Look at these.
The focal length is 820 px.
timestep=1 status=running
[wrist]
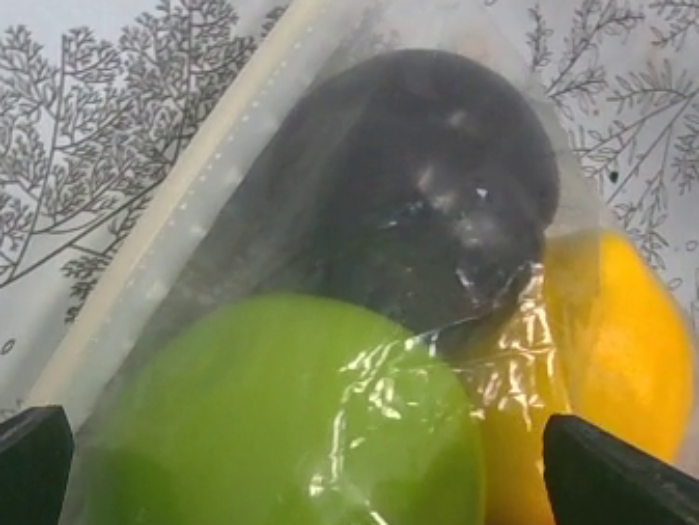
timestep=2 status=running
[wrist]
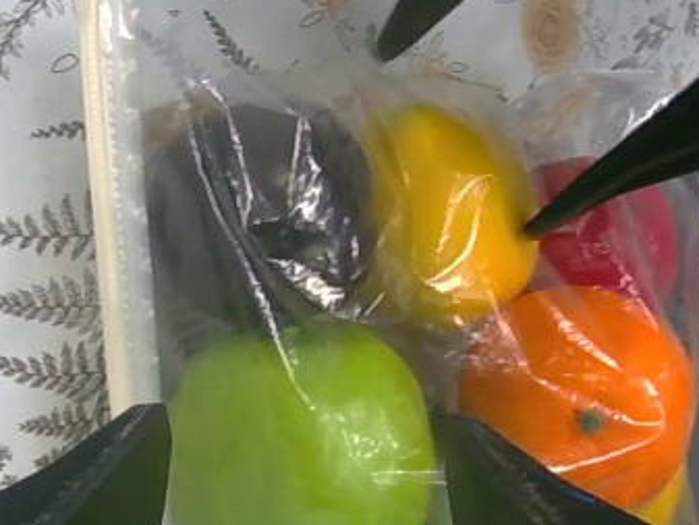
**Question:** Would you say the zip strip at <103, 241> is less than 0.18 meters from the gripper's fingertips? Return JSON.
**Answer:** {"result": true}

